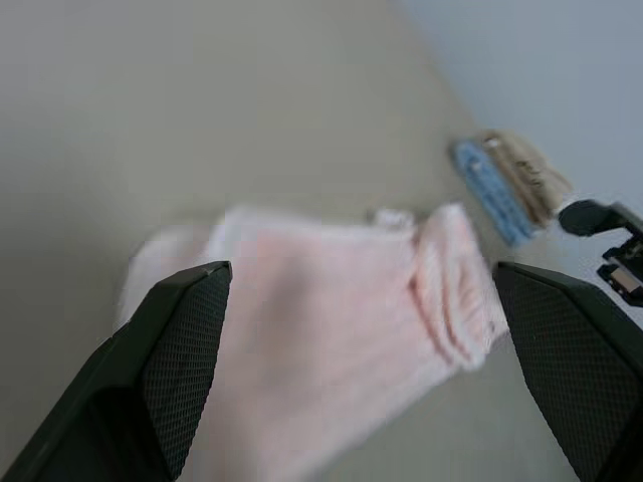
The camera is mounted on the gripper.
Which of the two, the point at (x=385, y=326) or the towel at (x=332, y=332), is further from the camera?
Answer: point at (x=385, y=326)
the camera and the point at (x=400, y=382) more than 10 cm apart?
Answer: Yes
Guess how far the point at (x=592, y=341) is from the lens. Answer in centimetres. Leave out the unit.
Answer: 6.6
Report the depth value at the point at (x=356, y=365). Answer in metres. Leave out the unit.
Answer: 0.216
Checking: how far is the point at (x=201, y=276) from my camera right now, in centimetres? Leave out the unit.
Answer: 8.6
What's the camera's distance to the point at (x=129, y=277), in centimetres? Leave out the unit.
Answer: 15.1
